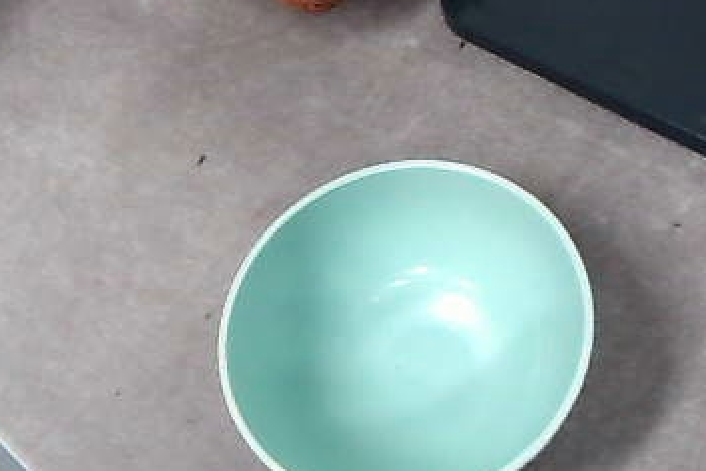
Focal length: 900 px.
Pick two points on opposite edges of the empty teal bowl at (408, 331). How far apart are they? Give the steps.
Physical size: about 12.4 cm
Edges: (217, 337), (592, 337)
Size in pixels = 592 - 217 = 375 px
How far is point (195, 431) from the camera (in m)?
0.363
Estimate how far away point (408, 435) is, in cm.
32.6
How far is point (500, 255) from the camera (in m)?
0.321
